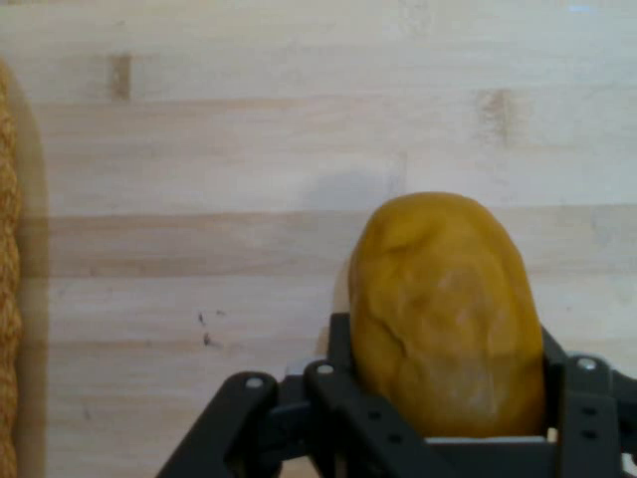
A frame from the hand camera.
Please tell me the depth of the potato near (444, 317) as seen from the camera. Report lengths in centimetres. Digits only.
14.0

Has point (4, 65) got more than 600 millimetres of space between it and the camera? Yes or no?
No

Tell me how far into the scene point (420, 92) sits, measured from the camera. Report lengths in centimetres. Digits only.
23.9

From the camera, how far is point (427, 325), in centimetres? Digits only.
14.0

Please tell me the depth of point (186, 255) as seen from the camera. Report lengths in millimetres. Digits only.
229

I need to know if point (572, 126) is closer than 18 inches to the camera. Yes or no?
Yes

